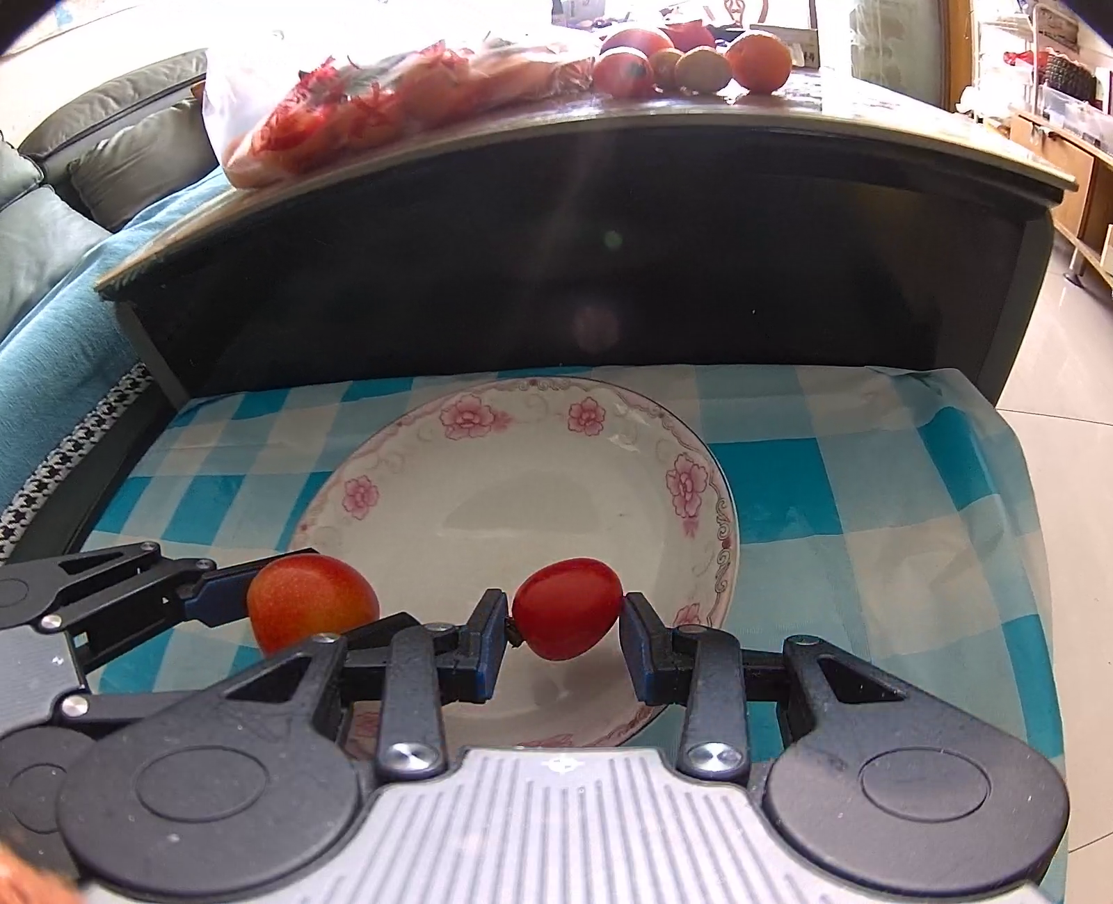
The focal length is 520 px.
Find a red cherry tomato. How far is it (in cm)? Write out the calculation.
Position in the image: (567, 618)
Endpoints: (528, 645), (608, 565)
Span in the image = sqrt((608 - 528)^2 + (645 - 565)^2) = 113 px
Physical span ≈ 3.0 cm
Depth = focal length * physical span / span in the image = 520 * 3.0 / 113 = 13.8 cm
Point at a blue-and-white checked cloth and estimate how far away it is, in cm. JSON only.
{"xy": [869, 501], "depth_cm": 18.7}
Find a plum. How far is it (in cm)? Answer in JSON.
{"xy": [309, 612], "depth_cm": 12.3}
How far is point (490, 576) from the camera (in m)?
0.198
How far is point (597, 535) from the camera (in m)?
0.199
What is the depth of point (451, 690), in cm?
9.2
